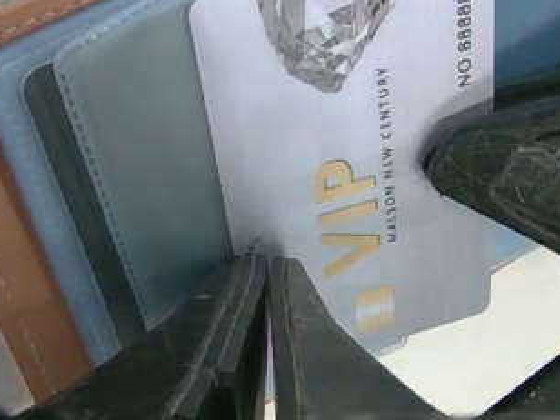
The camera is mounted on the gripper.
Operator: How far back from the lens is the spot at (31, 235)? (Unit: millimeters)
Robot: That's 126 millimeters.
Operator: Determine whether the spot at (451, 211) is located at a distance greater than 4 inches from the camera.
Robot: Yes
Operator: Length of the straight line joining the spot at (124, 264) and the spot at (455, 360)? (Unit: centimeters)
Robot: It's about 11.7 centimeters.
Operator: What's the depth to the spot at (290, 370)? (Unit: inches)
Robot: 3.5 inches or so.
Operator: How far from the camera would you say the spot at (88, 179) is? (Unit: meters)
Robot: Somewhere near 0.126 meters.
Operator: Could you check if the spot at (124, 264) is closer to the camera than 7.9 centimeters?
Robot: No
